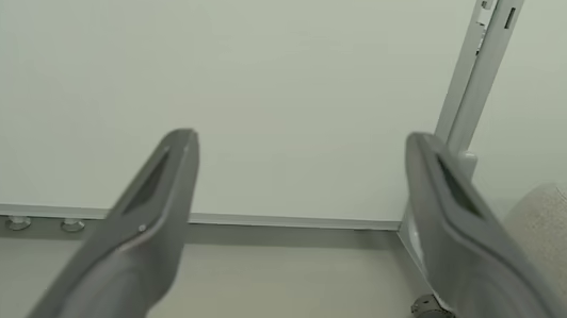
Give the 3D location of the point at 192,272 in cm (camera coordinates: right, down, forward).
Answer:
(-14.7, 18.5, 86.9)

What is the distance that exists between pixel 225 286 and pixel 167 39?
1.314 feet

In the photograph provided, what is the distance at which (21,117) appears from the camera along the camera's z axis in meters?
0.746

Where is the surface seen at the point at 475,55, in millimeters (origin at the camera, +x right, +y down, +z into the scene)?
(314, -168, 839)

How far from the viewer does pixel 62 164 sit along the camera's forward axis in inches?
31.30

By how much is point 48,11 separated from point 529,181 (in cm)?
86.0

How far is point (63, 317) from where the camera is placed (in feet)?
0.232

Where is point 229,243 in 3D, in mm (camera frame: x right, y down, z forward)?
(-95, 150, 953)

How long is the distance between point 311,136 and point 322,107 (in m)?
0.052

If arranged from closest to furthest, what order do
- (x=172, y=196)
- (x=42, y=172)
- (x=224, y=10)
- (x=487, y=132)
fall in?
(x=172, y=196), (x=224, y=10), (x=42, y=172), (x=487, y=132)

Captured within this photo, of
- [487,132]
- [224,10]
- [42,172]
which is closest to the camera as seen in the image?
[224,10]

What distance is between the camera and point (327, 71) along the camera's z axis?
799mm

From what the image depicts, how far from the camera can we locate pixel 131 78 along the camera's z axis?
0.747 m

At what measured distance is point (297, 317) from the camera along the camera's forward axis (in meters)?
0.827

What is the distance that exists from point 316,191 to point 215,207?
17.2 cm

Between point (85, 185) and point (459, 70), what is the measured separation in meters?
0.624

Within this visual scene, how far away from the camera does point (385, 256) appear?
3.275 feet

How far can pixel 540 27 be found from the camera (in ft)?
2.712

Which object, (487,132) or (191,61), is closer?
(191,61)

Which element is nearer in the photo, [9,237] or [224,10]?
[224,10]

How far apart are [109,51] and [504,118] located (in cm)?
65.7

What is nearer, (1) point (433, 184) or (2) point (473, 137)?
(1) point (433, 184)

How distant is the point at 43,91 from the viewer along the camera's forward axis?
28.86 inches
